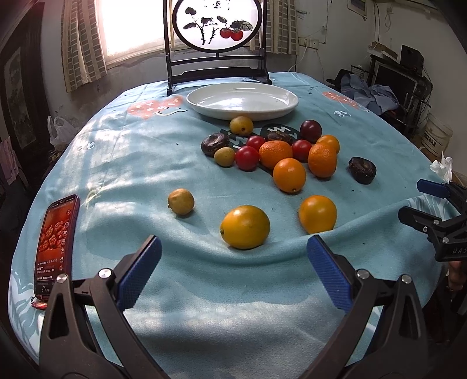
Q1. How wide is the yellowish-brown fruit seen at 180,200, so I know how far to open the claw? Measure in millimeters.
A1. 27 millimeters.

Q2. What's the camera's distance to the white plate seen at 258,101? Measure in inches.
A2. 16.0 inches.

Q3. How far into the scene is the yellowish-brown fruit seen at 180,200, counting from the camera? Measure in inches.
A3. 6.7 inches.

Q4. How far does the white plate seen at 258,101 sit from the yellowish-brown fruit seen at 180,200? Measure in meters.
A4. 0.343 meters.

